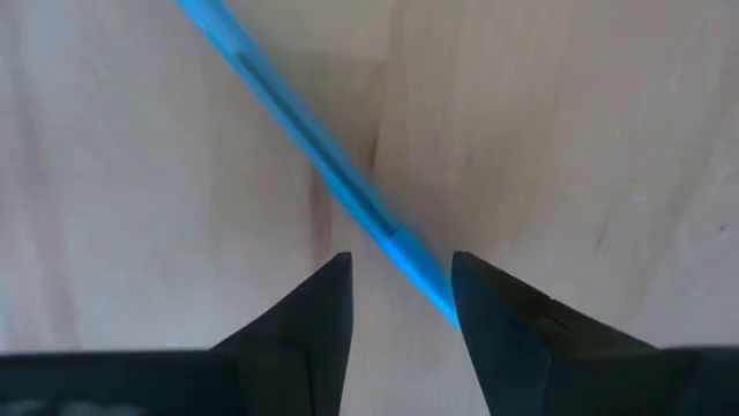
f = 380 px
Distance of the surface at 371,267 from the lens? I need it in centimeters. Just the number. 11.4
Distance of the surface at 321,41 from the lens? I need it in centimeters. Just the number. 9.2
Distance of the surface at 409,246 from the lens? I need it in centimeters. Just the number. 10.7
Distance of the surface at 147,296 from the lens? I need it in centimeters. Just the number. 12.0
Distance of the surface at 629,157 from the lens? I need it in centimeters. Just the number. 10.1
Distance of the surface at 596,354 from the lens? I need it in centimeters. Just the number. 5.3
